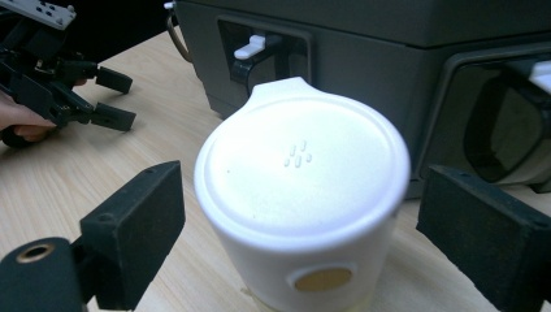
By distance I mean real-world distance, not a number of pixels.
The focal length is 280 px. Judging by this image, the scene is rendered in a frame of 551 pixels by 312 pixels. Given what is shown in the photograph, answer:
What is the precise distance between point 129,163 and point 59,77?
113 millimetres

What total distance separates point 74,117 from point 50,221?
0.334 feet

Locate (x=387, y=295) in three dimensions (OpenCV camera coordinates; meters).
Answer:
(0.067, 0.083, 0.166)

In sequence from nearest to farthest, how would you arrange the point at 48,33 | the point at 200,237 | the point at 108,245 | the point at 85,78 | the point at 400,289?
1. the point at 108,245
2. the point at 400,289
3. the point at 200,237
4. the point at 48,33
5. the point at 85,78

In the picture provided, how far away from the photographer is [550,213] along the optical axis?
189mm

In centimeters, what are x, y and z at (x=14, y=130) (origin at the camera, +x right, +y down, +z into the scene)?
(-27.9, -2.7, 30.1)

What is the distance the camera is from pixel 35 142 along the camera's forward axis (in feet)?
1.07

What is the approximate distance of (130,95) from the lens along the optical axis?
381 millimetres

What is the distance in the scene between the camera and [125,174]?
0.27 metres

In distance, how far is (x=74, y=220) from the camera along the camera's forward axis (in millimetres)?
238

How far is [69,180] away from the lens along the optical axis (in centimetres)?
27.5

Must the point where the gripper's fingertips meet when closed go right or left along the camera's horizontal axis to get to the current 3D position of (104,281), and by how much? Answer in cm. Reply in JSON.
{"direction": "left", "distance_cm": 4.7}

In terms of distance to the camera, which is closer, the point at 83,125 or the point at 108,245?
the point at 108,245

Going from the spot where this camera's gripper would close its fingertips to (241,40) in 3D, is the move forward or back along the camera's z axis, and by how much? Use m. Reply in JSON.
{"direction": "forward", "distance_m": 0.116}

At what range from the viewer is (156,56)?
462 mm

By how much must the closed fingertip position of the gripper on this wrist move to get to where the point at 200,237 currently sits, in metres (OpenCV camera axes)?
(-0.064, 0.054, 0.097)

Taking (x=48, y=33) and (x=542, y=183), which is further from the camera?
(x=48, y=33)

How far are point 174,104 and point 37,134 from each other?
151 mm

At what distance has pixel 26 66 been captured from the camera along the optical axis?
0.876 feet

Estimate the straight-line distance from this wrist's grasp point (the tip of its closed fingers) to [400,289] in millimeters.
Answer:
113

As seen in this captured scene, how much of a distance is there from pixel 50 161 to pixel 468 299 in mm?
383

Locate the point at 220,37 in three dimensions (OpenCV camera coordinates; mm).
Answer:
(-45, -98, 234)

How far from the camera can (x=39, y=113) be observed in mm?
273

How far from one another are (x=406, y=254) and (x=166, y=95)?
1.065 feet

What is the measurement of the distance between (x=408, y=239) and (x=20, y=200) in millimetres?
336

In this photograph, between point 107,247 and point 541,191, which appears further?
point 541,191

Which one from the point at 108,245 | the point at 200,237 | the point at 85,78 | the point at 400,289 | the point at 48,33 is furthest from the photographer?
the point at 85,78
